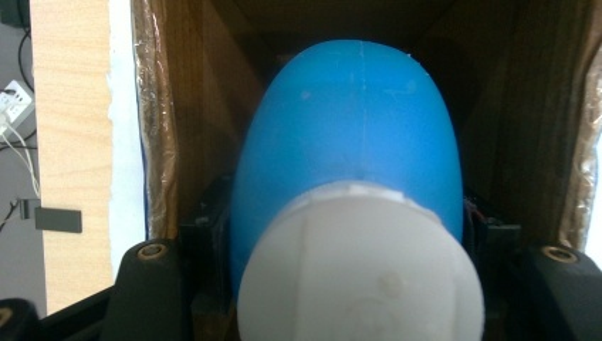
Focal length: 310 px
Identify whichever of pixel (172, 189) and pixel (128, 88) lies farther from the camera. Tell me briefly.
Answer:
Pixel (128, 88) is deeper.
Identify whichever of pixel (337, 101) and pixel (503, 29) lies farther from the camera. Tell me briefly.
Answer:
Pixel (503, 29) is deeper.
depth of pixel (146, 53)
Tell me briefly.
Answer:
Close to 7.1 centimeters.
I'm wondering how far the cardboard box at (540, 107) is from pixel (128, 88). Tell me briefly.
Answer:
26.2 centimeters or so.
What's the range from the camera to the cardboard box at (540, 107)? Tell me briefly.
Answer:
I'd say 8.2 centimeters.
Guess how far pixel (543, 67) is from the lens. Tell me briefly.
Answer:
It's 8.1 centimeters away.
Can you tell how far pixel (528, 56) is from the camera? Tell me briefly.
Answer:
Its depth is about 8.6 centimeters.
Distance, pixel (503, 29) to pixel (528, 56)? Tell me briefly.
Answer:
Estimated: 1.7 centimeters.
